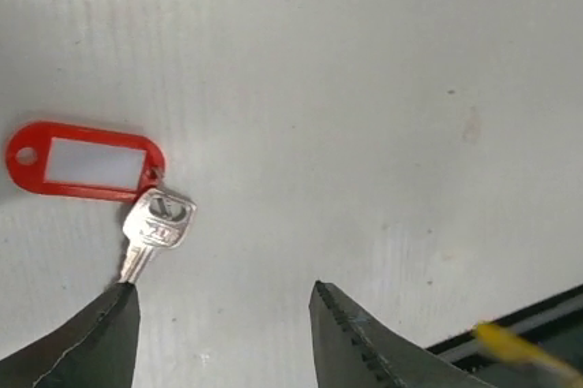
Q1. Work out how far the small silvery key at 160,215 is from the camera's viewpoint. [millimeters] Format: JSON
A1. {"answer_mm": 195}

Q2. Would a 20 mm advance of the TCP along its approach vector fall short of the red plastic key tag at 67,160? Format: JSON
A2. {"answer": true}

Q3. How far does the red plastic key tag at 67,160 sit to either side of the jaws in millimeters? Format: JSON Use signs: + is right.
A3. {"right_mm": -48}

